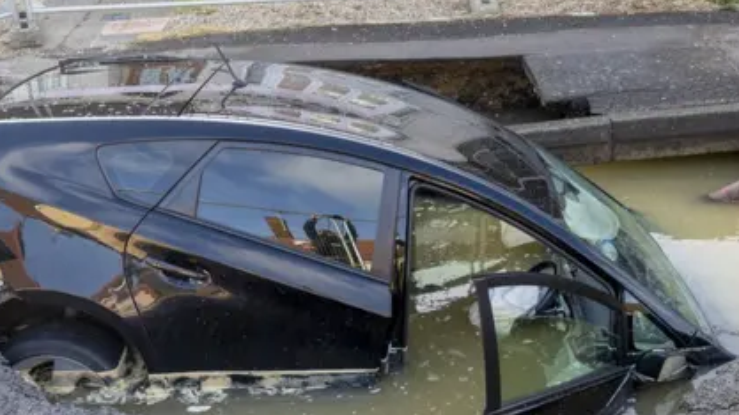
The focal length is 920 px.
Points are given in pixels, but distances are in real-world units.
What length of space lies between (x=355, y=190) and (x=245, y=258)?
1.77ft

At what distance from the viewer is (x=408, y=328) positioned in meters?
4.10

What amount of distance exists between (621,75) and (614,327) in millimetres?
4504

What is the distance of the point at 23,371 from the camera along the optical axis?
13.5 feet

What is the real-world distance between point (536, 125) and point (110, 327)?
398 cm

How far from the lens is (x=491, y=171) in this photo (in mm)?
3945

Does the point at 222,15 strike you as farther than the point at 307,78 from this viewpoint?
Yes

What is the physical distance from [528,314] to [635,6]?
748cm

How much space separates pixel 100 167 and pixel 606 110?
4436 mm

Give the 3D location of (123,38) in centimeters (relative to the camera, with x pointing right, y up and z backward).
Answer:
(-261, 180, -991)

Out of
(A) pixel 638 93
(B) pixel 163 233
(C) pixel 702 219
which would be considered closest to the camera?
(B) pixel 163 233

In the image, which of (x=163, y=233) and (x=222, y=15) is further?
(x=222, y=15)

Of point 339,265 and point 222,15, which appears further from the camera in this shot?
point 222,15

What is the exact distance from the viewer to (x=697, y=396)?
152 inches

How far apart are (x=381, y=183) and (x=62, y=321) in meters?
1.53

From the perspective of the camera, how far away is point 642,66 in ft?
26.4

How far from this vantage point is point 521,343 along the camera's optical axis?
3.68 m

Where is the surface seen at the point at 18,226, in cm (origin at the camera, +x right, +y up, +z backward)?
(-147, -8, -392)

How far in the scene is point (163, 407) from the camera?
4156mm

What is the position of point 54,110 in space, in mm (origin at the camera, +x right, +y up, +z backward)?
(-1379, 423, -4101)

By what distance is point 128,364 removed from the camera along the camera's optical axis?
4.15 metres

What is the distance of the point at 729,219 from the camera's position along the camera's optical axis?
6.14m

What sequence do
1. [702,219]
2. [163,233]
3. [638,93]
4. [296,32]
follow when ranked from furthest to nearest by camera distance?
[296,32], [638,93], [702,219], [163,233]
